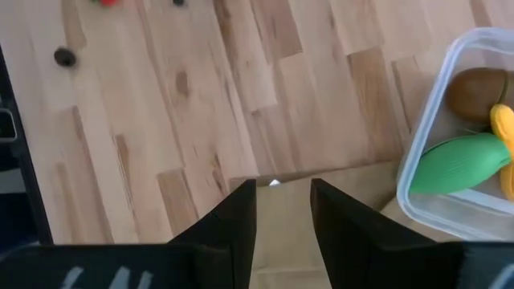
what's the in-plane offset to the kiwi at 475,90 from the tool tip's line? right by 0.181 meters / up by 0.020 meters
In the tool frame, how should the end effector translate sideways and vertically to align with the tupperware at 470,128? right by 0.205 meters / down by 0.022 meters
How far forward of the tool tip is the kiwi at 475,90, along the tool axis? 0.140 meters
